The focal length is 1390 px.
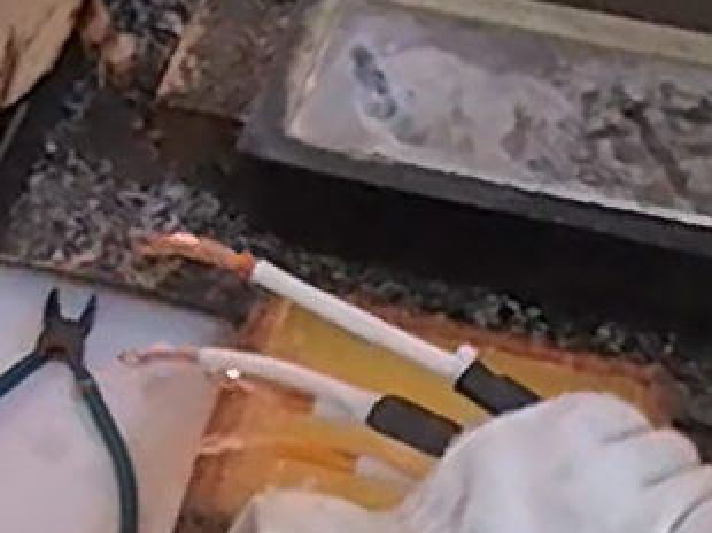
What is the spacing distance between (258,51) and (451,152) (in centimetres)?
12.0

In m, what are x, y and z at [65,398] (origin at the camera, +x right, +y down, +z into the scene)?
(-0.150, 0.068, 0.707)

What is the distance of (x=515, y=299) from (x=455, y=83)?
0.117 meters

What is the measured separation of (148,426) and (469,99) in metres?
0.238

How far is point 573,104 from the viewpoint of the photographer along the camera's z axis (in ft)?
2.369

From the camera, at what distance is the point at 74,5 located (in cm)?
82.0

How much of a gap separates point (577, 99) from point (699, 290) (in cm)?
11.5

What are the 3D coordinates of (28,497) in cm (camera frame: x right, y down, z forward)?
(-16.3, 11.5, 68.1)

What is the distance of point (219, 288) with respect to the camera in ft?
2.434

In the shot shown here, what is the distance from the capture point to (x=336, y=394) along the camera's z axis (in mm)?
505

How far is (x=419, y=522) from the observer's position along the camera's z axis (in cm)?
44.2

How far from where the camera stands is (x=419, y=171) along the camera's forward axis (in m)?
0.700

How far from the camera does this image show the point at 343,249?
76.0 cm

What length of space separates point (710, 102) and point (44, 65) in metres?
0.377

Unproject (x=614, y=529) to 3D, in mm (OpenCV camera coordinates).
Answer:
(79, 81, 429)

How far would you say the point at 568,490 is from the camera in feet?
1.433

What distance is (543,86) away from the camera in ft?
2.397
